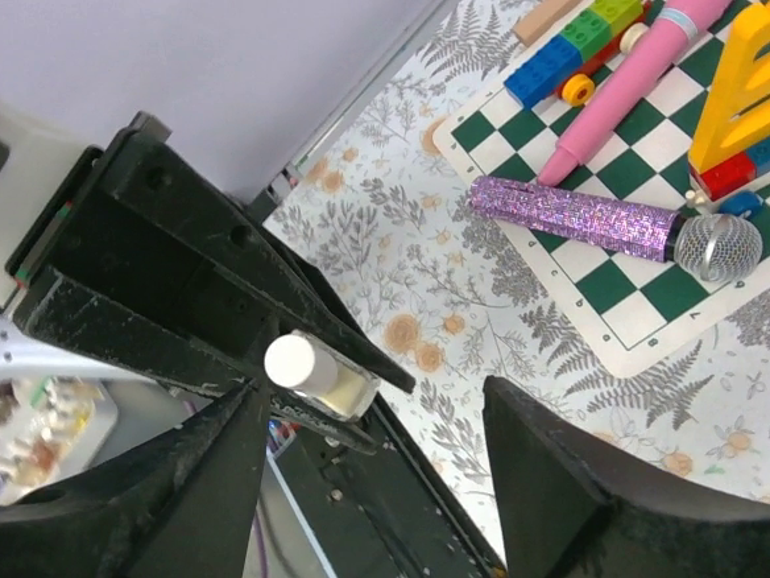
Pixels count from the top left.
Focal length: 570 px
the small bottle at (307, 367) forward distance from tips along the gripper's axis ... 1.5 cm
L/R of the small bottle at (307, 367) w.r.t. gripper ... Left
